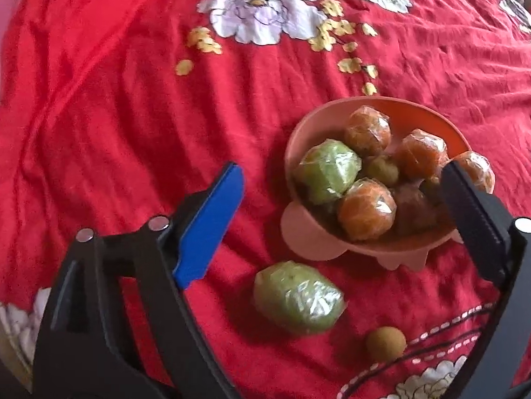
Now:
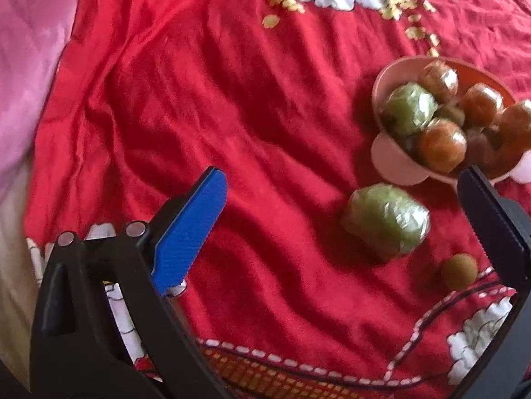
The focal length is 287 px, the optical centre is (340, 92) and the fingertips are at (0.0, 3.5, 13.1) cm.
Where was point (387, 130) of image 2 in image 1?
[301, 198]
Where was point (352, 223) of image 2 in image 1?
[257, 305]
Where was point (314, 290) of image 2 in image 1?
[224, 362]
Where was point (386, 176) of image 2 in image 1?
[297, 251]
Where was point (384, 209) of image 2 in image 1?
[285, 297]
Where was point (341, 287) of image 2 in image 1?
[253, 360]
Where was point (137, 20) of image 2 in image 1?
[57, 75]
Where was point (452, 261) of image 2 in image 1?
[377, 335]
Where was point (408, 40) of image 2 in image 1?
[340, 75]
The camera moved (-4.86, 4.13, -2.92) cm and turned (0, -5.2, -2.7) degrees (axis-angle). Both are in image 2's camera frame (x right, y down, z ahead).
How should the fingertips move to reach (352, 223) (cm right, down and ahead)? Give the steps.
In image 1: (257, 305)
Lens distortion: too large to triangulate
Estimated depth ≈ 16.0 cm
Right of the camera ≈ 0.7 cm
Down from the camera ≈ 7.8 cm
From the fingertips = (right, down, depth) − fingertips = (0.7, 7.8, 16.0) − (0.0, 3.5, 13.1) = (0.7, 4.3, 2.9) cm
Between the fingers? no
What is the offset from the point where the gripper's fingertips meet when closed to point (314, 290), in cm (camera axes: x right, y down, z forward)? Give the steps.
In image 1: (224, 362)
Lens distortion: too large to triangulate
Estimated depth ≈ 13.5 cm
Right of the camera ≈ -1.5 cm
Down from the camera ≈ 11.2 cm
From the fingertips = (right, down, depth) − fingertips = (-1.5, 11.2, 13.5) − (0.0, 3.5, 13.1) = (-1.5, 7.7, 0.4) cm
Between the fingers? no
